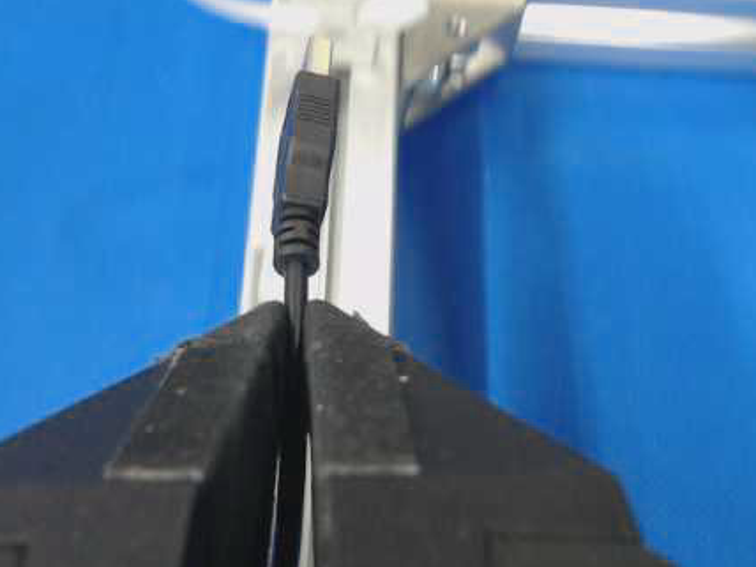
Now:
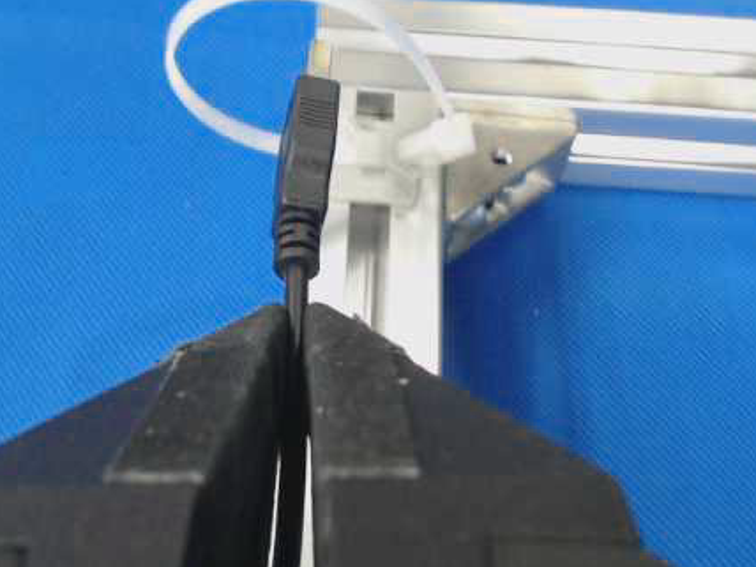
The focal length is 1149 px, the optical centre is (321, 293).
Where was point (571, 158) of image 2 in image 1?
[521, 30]
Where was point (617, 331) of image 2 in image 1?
[564, 191]
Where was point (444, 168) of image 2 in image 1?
[401, 32]
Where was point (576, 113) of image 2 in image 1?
out of view
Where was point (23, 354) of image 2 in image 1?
[11, 214]
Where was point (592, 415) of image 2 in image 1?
[539, 266]
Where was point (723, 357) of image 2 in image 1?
[662, 214]
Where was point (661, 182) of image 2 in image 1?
[608, 56]
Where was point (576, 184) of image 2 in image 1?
[529, 60]
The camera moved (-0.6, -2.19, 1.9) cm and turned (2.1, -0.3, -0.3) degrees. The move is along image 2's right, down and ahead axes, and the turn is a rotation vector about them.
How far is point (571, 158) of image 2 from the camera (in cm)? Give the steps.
In image 1: (521, 30)
Lens distortion: small
With the camera's turn undone = (521, 30) rotated by (-2.1, 0.3, 0.3) degrees = (527, 75)
Disparity in y = 75 - 158 = -83 px
Pixels from centre = 75 - 293 = -218 px
Depth = (focal length · move down - pixels from centre · move ahead) / disparity = (1149 · (-2.19) - (-218) · 1.9) / (-83) = (-2516.31 - (-414.2)) / (-83) = -2102.11 / (-83) = 25.3 cm
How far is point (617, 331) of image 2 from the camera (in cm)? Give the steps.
In image 1: (564, 191)
Lens distortion: small
With the camera's turn undone = (564, 191) rotated by (-2.1, 0.3, 0.3) degrees = (570, 235)
Disparity in y = 235 - 331 = -96 px
Pixels from centre = 235 - 293 = -58 px
Depth = (focal length · move down - pixels from centre · move ahead) / disparity = (1149 · (-2.19) - (-58) · 1.9) / (-96) = (-2516.31 - (-110.2)) / (-96) = -2406.11 / (-96) = 25.1 cm
